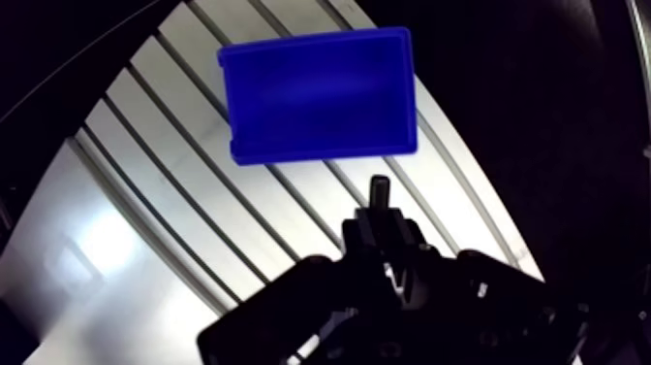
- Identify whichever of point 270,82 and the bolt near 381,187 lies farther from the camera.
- point 270,82
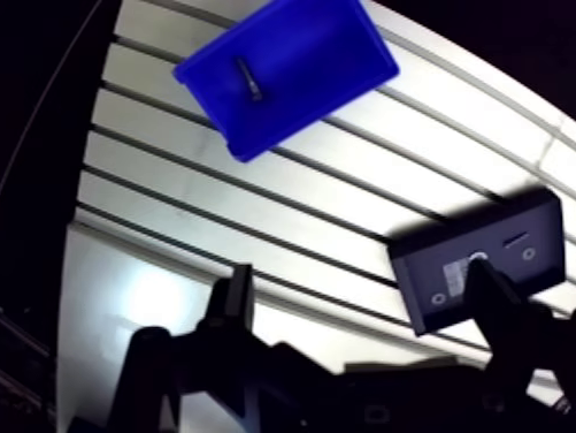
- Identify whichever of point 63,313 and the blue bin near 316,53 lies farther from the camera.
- point 63,313
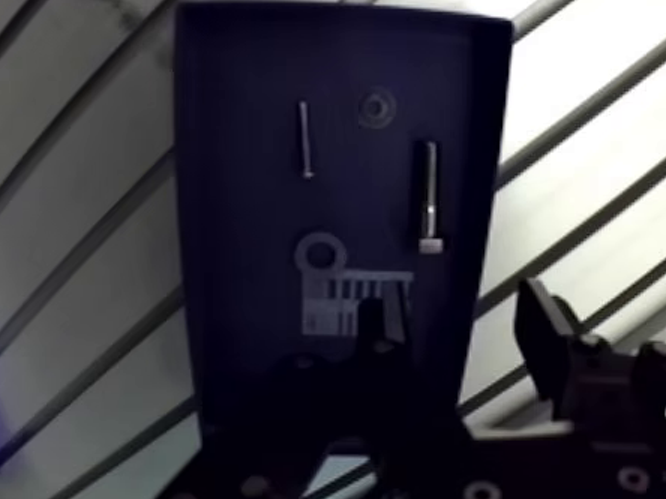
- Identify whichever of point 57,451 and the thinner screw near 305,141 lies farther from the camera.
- point 57,451
